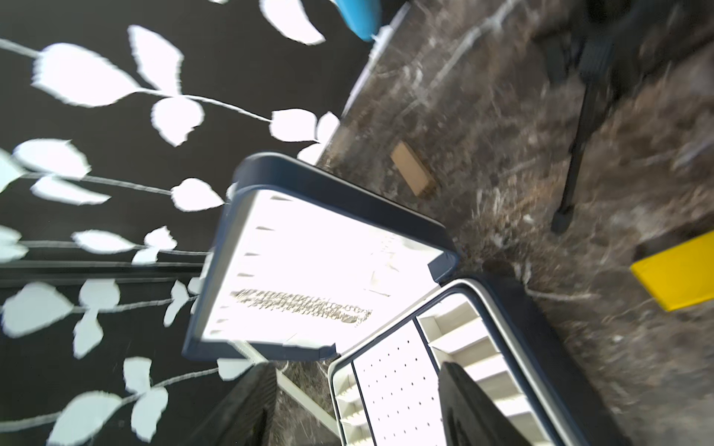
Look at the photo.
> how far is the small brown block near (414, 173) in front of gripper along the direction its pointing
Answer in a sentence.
Looking down the gripper's axis, the fingertips are behind the small brown block near (414, 173) by 23.6 cm.
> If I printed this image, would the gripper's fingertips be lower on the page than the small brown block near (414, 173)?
Yes.
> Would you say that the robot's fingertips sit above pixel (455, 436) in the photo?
Yes.
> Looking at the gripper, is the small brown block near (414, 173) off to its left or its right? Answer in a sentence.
For alignment with the small brown block near (414, 173), the direction of travel is right.
